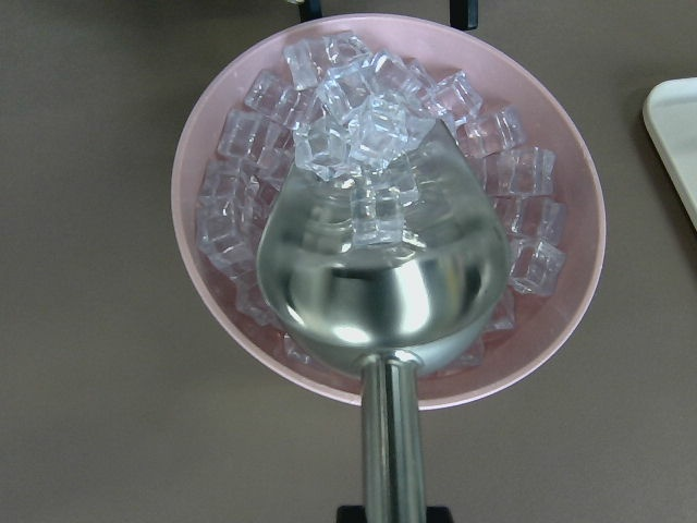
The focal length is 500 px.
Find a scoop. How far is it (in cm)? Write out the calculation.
Pixel: (386, 315)
Edges: (321, 361), (507, 275)
Size in the image = √((507 − 321)² + (361 − 275)²) = 205 px
Physical size ≈ 6.5 cm
Depth = focal length × physical size ÷ size in the image = 500 × 6.5 ÷ 205 = 15.9 cm
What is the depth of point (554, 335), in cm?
22.3
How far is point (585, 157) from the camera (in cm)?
24.9
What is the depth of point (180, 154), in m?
0.23
